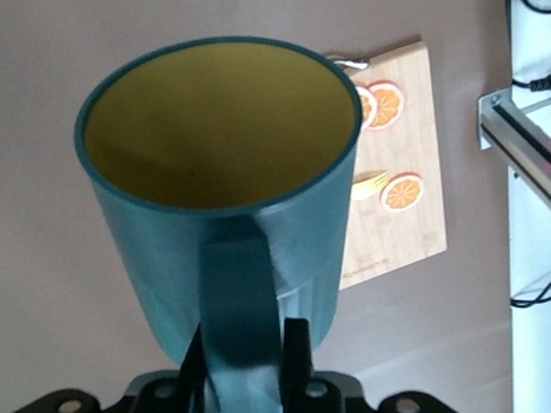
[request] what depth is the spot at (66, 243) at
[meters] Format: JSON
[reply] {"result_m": 0.612}
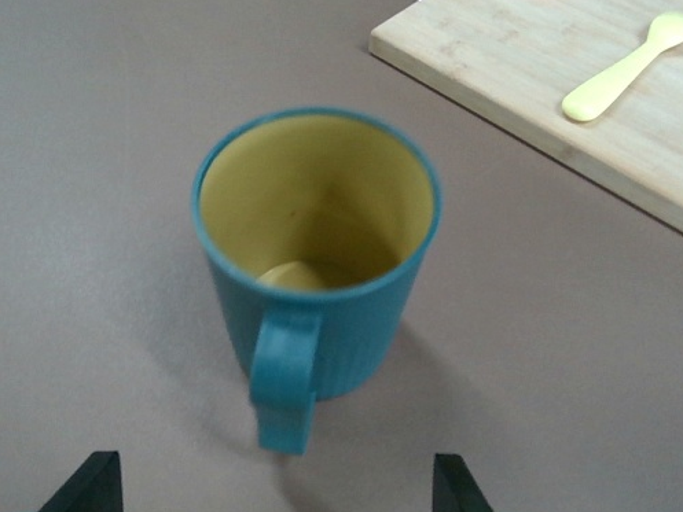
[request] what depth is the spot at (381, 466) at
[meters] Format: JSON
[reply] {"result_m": 0.217}
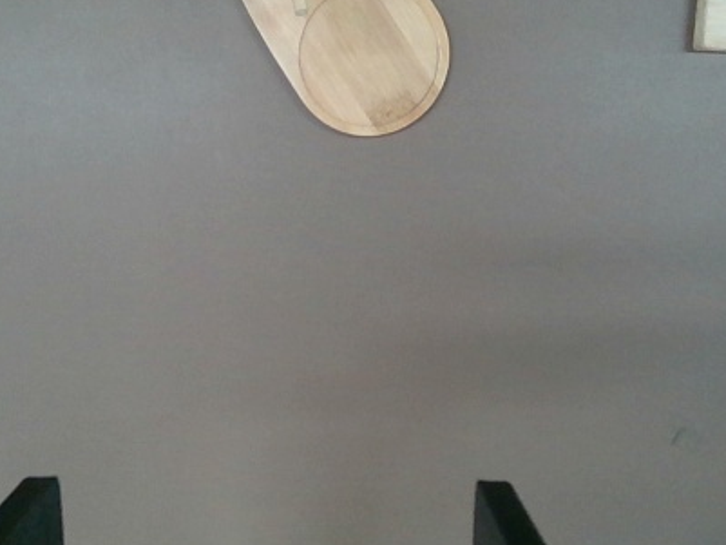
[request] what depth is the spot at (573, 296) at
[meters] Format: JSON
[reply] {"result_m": 0.654}
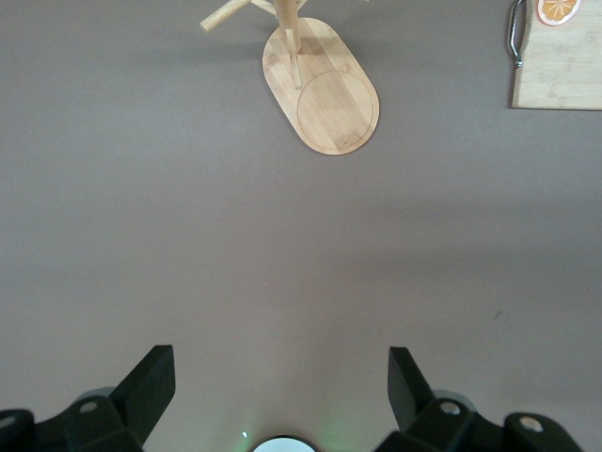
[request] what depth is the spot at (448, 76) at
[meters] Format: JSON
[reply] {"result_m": 0.568}
